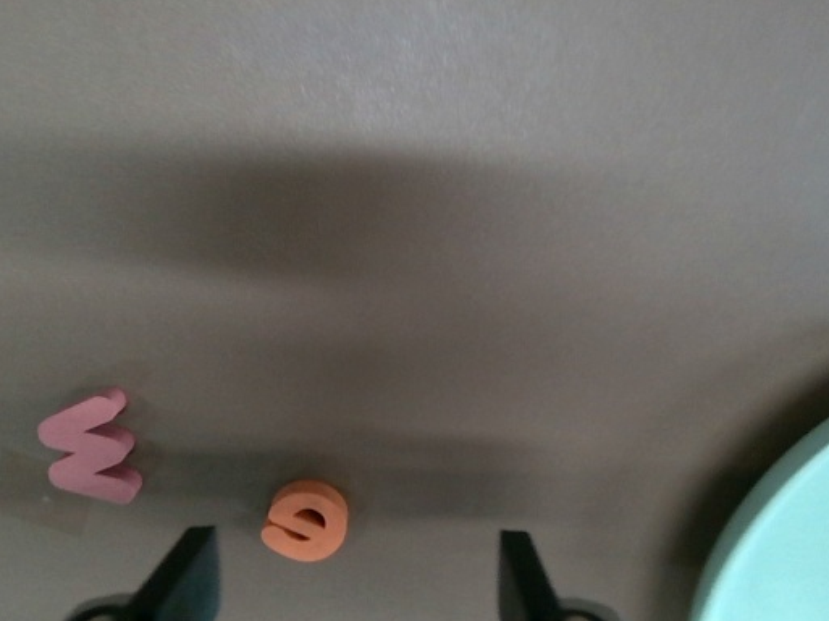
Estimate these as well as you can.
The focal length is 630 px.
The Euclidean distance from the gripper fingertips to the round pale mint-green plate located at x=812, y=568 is 157 millimeters.
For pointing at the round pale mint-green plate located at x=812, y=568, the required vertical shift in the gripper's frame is down.
